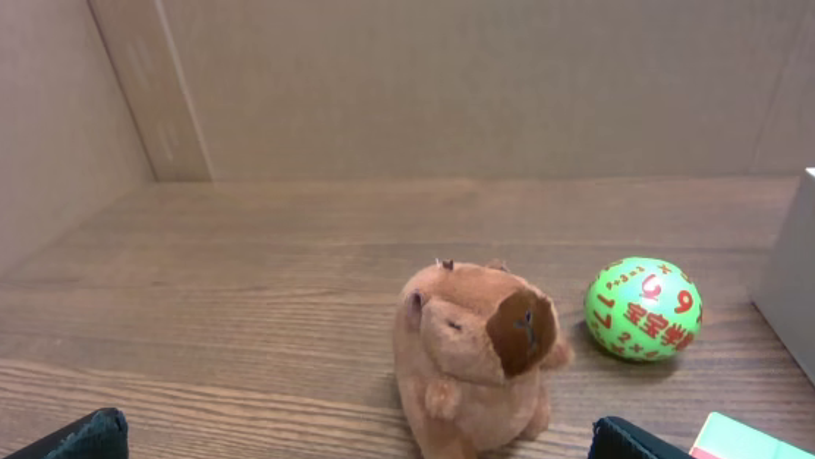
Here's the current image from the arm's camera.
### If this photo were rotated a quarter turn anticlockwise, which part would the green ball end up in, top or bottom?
Top

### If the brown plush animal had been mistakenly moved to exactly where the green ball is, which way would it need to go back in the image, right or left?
Left

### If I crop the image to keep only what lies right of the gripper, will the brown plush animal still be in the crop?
Yes

